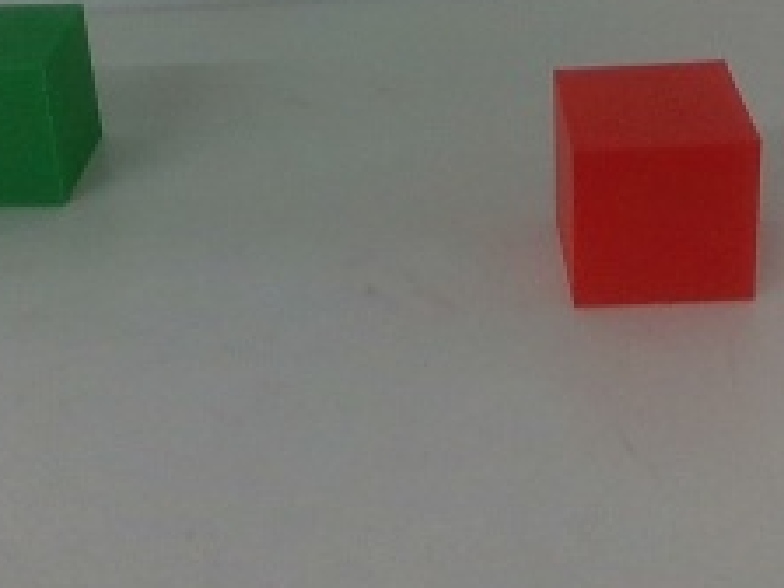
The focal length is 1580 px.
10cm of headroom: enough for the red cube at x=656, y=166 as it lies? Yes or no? yes
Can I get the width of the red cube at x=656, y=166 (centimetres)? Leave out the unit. 5.3
